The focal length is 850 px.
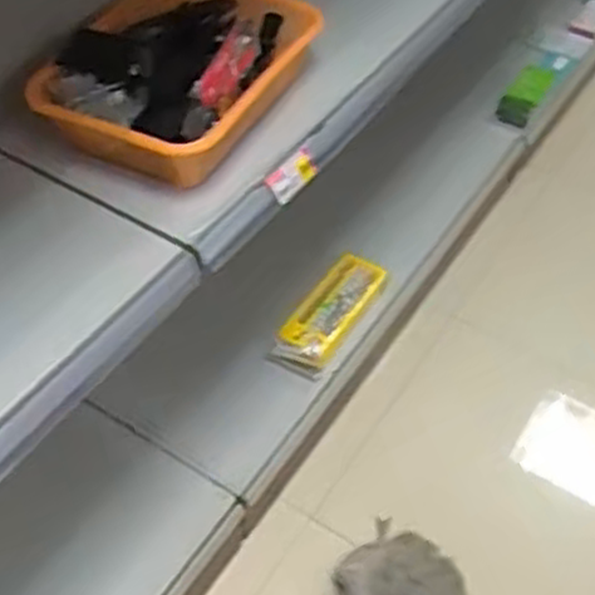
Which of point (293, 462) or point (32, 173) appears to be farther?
point (293, 462)

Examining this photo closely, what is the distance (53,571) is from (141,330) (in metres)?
0.652

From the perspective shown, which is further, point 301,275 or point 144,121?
point 301,275

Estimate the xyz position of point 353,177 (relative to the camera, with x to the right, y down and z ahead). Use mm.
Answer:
(134, -287, 2027)

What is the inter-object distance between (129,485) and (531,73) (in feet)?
4.339

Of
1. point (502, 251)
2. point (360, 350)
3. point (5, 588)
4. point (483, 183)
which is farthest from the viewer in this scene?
point (502, 251)

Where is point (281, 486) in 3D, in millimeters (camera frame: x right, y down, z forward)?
(-31, 380, 1730)

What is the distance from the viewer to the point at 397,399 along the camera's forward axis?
72.71 inches

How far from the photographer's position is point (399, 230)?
2.113m

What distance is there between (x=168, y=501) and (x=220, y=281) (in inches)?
27.34

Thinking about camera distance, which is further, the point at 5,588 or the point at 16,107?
the point at 5,588

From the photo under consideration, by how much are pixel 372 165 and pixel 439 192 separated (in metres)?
0.196

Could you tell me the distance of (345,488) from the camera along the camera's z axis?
174.7 cm

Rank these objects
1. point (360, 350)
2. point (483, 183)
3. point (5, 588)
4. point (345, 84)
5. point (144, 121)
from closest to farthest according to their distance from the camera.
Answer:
point (144, 121) < point (345, 84) < point (5, 588) < point (360, 350) < point (483, 183)

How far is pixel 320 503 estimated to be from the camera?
1726mm

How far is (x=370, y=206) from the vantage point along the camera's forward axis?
6.779 feet

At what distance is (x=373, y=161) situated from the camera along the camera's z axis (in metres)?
2.020

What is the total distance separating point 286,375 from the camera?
67.03 inches

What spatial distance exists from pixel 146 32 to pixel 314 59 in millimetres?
251

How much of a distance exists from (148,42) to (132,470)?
76.3 cm

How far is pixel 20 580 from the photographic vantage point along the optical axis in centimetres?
145.6

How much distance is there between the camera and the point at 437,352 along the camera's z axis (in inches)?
75.94

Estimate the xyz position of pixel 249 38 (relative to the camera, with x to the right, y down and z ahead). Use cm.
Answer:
(-6.7, -35.9, 116.5)
